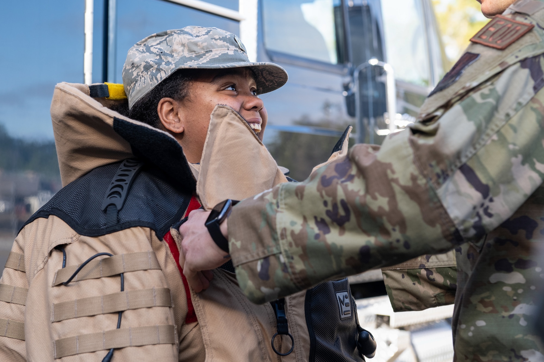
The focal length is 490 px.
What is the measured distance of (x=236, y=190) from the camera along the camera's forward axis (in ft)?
4.29

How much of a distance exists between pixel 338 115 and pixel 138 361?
2.40 meters

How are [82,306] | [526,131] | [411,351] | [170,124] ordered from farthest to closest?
[411,351] → [170,124] → [82,306] → [526,131]

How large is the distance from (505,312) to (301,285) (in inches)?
18.6

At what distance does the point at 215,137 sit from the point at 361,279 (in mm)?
1498

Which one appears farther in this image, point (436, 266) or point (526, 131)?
point (436, 266)

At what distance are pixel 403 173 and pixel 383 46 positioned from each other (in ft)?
9.01

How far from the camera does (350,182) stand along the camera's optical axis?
995 millimetres

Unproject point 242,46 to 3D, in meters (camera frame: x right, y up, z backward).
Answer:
(-0.11, 0.51, -1.86)

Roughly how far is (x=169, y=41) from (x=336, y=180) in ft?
3.28

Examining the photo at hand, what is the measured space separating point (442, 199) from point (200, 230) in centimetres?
55

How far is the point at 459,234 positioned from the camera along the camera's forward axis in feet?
3.06

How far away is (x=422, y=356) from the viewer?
2.77 meters

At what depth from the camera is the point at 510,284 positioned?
1106 millimetres

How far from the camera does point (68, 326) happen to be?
1.16 metres

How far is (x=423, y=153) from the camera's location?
949 mm

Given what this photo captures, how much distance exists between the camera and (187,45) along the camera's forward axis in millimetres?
1718

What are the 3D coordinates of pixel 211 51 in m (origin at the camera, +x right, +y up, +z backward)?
(-0.21, 0.45, -1.72)

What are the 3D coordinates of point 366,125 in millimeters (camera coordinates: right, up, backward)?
(648, 381, -3373)

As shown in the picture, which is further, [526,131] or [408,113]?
[408,113]

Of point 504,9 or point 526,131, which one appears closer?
point 526,131

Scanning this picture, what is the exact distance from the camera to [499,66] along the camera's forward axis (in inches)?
39.3

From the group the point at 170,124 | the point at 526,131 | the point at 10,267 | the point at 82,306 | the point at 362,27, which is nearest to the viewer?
the point at 526,131
